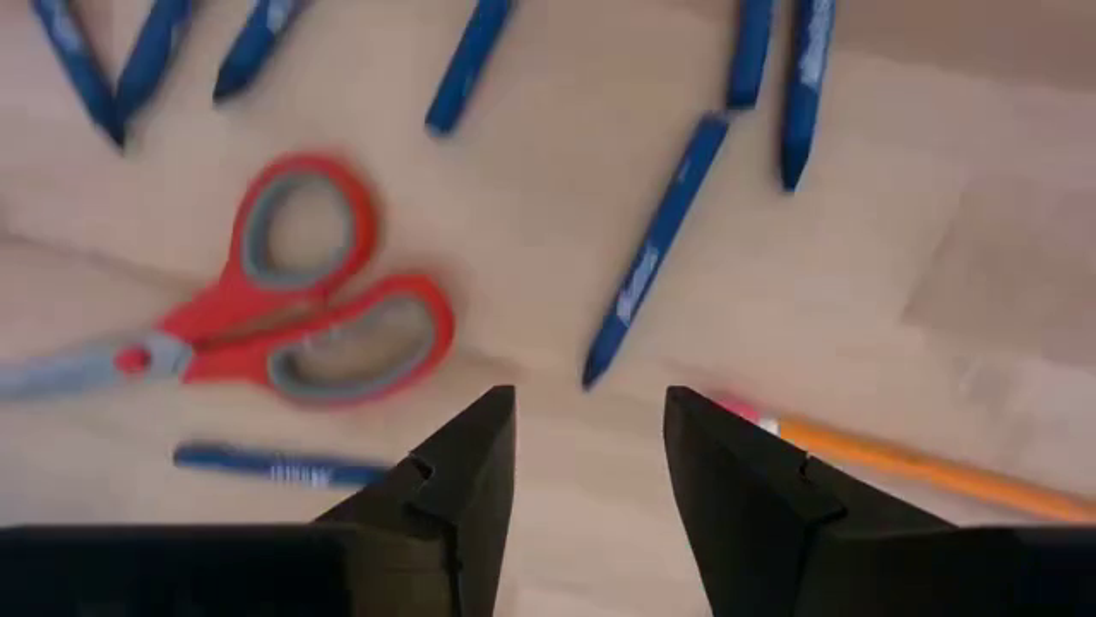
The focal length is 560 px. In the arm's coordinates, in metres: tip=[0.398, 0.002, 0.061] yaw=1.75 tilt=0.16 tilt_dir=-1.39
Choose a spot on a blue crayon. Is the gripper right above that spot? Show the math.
Blue crayon: at (709, 134)
Spot straight below the gripper: (610, 304)
Offset right in the image ≈ 0.024 m
Offset up in the image ≈ 0.048 m
Image right, in the arm's axes = (cos(yaw), sin(yaw)) = (cos(1.75), sin(1.75)) = (-0.178, 0.984)
Image up, in the arm's axes = (-sin(yaw), cos(yaw)) = (-0.984, -0.178)
Move = offset right × image right + offset up × image up = 0.024 × (-0.178, 0.984) + 0.048 × (-0.984, -0.178) = (-0.052, 0.015) m
New position = tip + move = (0.398, 0.002) + (-0.052, 0.015) = (0.346, 0.017) m
Distance to move = √((-0.052)² + 0.015²) = 0.054 m
Lined up (within 0.02 m)? 0.054 ≥ 0.02, so no
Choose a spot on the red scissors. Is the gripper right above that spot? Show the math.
Red scissors: at (189, 350)
Spot straight below the gripper: (610, 304)
Offset right in the image ≈ -0.139 m
Offset up in the image ≈ -0.022 m
Image right, in the arm's axes = (cos(yaw), sin(yaw)) = (cos(1.75), sin(1.75)) = (-0.178, 0.984)
Image up, in the arm's axes = (-sin(yaw), cos(yaw)) = (-0.984, -0.178)
Move = offset right × image right + offset up × image up = -0.139 × (-0.178, 0.984) + (-0.022) × (-0.984, -0.178) = (0.046, -0.133) m
New position = tip + move = (0.398, 0.002) + (0.046, -0.133) = (0.444, -0.131) m
Distance to move = √(0.046² + (-0.133)²) = 0.141 m
Lined up (within 0.02 m)? 0.141 ≥ 0.02, so no
